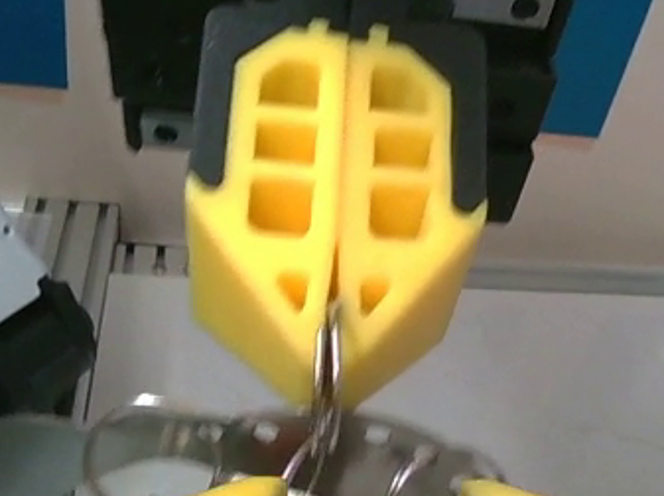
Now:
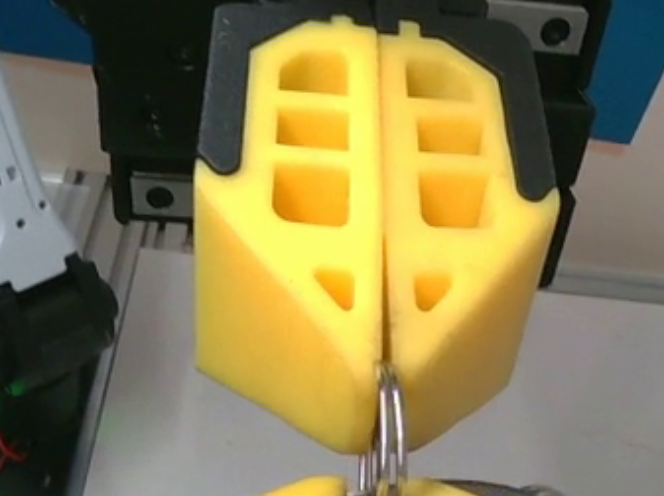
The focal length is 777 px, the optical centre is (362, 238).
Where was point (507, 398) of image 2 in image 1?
[497, 401]
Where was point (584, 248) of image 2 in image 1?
[556, 245]
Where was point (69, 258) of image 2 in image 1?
[43, 281]
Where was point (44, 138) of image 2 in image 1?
[1, 167]
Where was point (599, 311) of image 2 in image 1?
[581, 307]
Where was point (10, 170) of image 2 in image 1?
out of view
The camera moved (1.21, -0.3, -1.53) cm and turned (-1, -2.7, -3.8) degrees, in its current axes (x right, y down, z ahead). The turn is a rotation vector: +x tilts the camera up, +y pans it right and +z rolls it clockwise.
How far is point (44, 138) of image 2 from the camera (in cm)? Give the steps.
Same point in image 1: (1, 167)
Lens distortion: small
With the camera's turn undone = (1, 167) rotated by (1, 2.7, 3.8) degrees = (50, 133)
Disparity in x = 50 - 44 = 6 px, too small to triangulate
Depth ~ 77.8 cm
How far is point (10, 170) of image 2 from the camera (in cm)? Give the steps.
Same point in image 1: out of view, so can't triangulate
Depth ~ 44.2 cm
